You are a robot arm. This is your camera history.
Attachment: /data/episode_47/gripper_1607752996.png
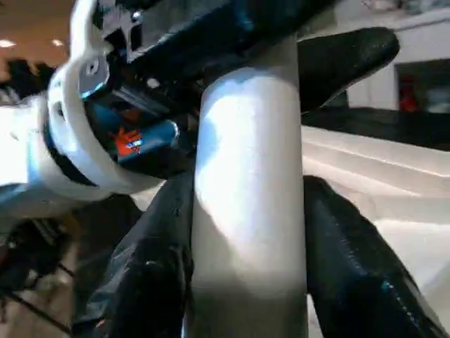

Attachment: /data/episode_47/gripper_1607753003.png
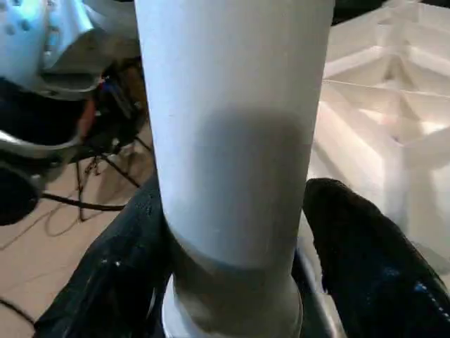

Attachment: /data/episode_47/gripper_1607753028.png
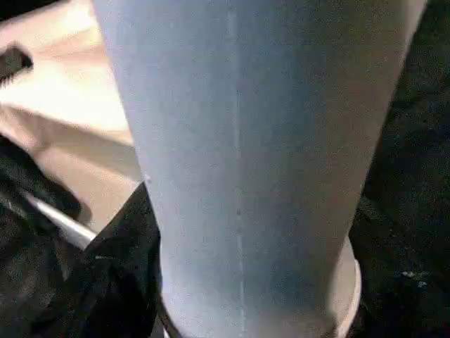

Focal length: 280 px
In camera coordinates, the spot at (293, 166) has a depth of 48mm.
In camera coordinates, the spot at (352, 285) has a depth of 71mm.
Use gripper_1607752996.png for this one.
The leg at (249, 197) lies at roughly 84mm from the camera.
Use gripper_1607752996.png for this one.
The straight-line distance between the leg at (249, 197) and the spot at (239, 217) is 7mm.
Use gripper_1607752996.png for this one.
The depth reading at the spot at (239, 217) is 82mm.
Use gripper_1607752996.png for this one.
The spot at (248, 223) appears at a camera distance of 81mm.
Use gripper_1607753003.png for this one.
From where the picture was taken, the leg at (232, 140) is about 57mm away.
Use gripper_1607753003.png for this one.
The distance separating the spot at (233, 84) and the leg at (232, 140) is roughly 11mm.
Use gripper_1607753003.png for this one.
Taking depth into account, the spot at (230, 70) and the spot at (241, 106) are 7mm apart.
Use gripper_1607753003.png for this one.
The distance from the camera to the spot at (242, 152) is 58mm.
